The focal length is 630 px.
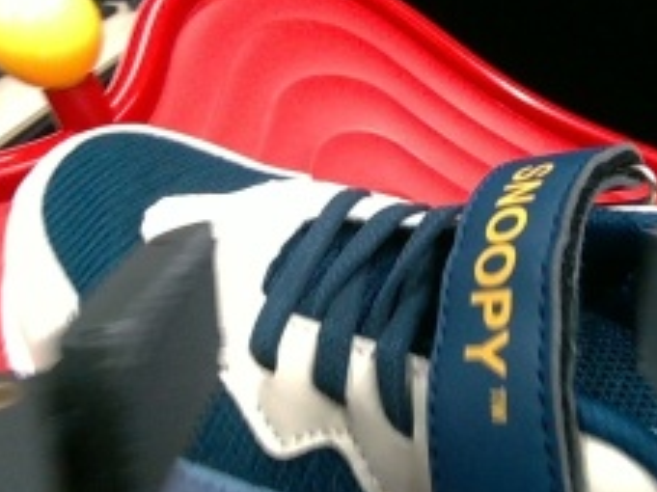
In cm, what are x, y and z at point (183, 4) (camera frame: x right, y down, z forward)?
(-5.7, -9.7, 25.2)

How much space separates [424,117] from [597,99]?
1.321 m

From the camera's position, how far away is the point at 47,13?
6.70 inches

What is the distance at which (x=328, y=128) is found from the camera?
0.804ft

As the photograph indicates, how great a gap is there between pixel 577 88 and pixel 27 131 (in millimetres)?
1148

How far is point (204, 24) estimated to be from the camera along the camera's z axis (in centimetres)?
25.4

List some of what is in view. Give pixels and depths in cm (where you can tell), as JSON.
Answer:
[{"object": "red rack shelf", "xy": [342, 76], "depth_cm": 25.8}, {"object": "navy shoe", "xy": [400, 351]}]

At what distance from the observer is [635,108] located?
1372 mm

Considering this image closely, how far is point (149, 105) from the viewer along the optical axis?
220mm

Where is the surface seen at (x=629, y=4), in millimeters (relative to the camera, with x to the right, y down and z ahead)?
(614, -493, 1215)

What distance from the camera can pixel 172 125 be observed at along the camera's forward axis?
22.1 centimetres

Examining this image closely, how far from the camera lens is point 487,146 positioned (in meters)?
0.255

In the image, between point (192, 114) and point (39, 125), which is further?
point (39, 125)

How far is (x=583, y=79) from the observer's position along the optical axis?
1.384 metres

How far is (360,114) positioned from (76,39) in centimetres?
11.1

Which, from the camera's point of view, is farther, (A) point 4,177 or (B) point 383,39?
(B) point 383,39

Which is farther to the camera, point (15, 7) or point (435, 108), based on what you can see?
point (435, 108)

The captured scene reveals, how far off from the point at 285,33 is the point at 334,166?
0.229ft
